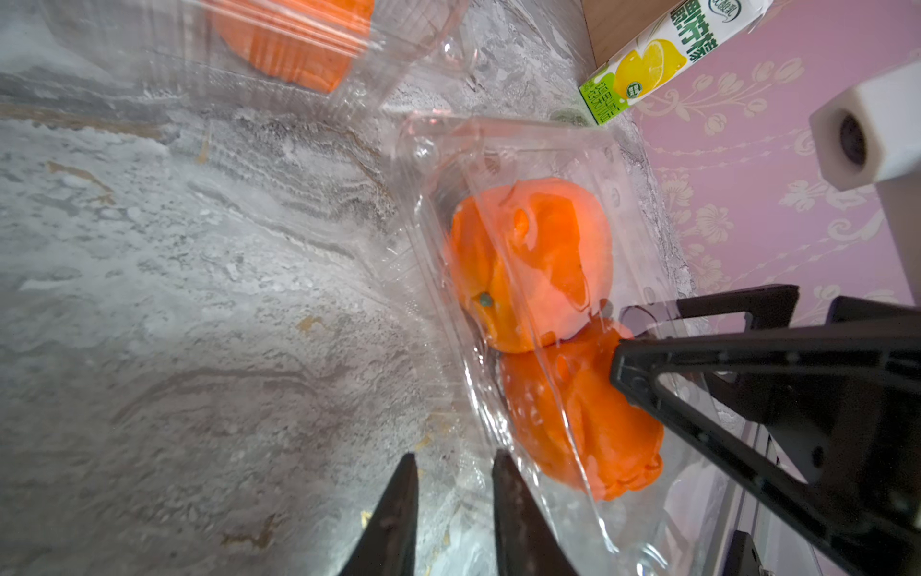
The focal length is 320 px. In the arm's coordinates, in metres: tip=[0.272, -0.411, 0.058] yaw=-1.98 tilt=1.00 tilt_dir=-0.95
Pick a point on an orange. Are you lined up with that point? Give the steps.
Orange: at (619, 435)
Going straight down, the gripper lands at: (385, 449)
Offset right in the image: about 0.069 m
Offset up in the image: about 0.005 m
Image right, in the arm's axes = (cos(yaw), sin(yaw)) = (cos(-1.98), sin(-1.98)) = (-0.398, -0.917)
Image up, in the arm's axes = (-sin(yaw), cos(yaw)) = (0.917, -0.398)
Move = offset right * image right + offset up * image up = 0.069 * (-0.398, -0.917) + 0.005 * (0.917, -0.398) = (-0.023, -0.065) m
New position = tip + move = (0.272, -0.411) + (-0.023, -0.065) = (0.249, -0.476) m
Distance to move = sqrt((-0.023)^2 + (-0.065)^2) = 0.069 m
Lined up (within 0.02 m)? 0.069 >= 0.02, so no
